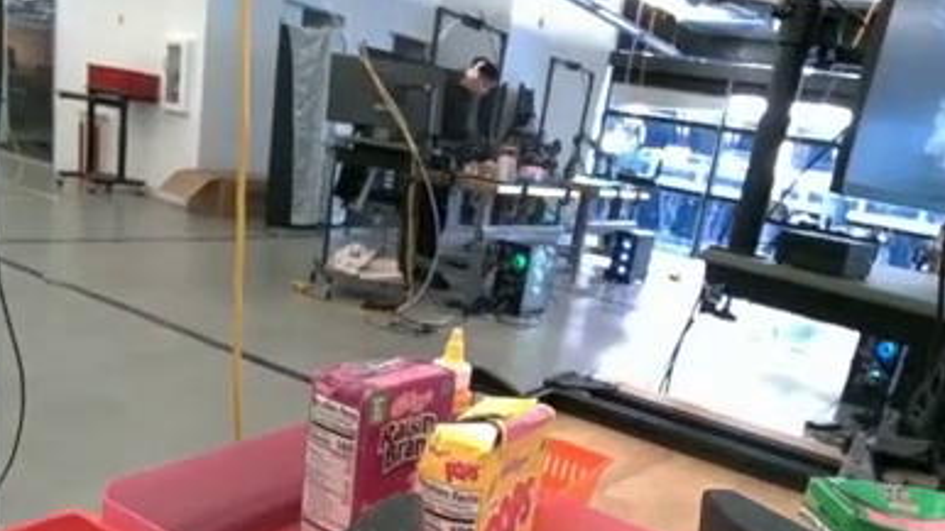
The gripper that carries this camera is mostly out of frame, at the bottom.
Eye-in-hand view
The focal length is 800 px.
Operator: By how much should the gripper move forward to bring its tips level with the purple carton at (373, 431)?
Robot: 26.9 cm
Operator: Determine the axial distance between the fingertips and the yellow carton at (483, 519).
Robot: 21.2 cm
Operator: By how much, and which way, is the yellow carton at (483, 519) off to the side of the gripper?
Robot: 1.1 cm to the left
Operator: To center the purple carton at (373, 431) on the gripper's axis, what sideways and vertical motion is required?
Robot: 6.7 cm to the left, 10.5 cm down
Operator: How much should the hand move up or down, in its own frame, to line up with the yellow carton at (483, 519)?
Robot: 12.3 cm down
